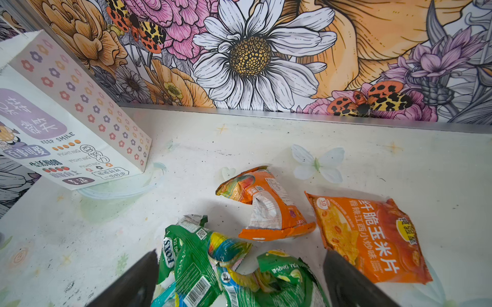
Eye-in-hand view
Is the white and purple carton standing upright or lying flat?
The carton is standing upright.
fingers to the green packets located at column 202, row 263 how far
17.8 centimetres in a straight line.
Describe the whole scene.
Several shiny orange and green snack packets lie on a pale surface with faint butterfly and flower patterns. A white and purple carton is on the left, and a panel with large printed flowers and butterflies runs along the back. Dark, blurry gripper fingers show at the bottom edge.
